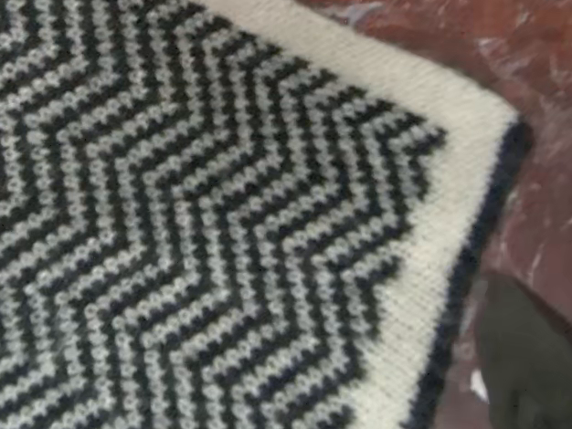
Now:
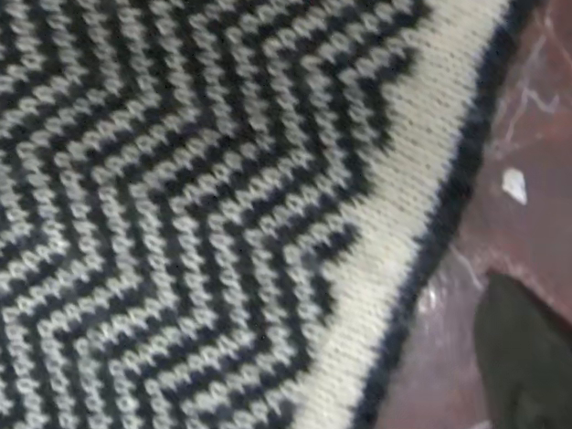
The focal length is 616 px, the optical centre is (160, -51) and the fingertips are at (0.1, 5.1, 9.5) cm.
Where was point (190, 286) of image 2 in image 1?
out of view
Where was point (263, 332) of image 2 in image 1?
out of view
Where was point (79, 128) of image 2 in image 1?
[135, 297]
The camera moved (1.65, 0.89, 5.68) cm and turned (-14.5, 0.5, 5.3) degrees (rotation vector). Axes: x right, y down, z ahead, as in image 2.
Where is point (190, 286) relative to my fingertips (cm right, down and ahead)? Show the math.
Same point in image 1: out of view, so can't triangulate
Estimated depth ≈ 14.8 cm
Right of the camera ≈ 0.7 cm
Down from the camera ≈ 7.6 cm
From the fingertips = (right, down, depth) − fingertips = (0.7, 7.6, 14.8) − (0.1, 5.1, 9.5) = (0.6, 2.5, 5.3) cm
Between the fingers? no
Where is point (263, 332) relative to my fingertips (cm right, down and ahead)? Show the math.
Same point in image 1: out of view, so can't triangulate
Estimated depth ≈ 14.6 cm
Right of the camera ≈ 2.4 cm
Down from the camera ≈ 8.5 cm
From the fingertips = (right, down, depth) − fingertips = (2.4, 8.5, 14.6) − (0.1, 5.1, 9.5) = (2.3, 3.4, 5.1) cm
Between the fingers? no
